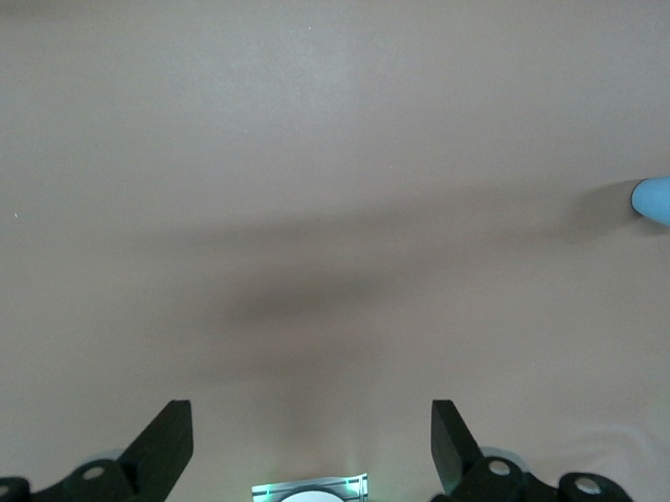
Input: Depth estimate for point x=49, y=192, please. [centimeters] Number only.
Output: 50.8
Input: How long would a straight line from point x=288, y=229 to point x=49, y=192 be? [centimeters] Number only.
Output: 30.4
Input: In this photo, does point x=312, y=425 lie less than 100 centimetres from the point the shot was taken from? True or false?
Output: True.
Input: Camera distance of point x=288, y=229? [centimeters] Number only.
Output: 55.7
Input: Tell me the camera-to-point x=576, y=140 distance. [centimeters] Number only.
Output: 56.2
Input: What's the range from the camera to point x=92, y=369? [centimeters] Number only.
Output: 59.0
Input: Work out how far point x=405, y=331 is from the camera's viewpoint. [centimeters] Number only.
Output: 62.8
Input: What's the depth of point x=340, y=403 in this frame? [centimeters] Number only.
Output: 65.6
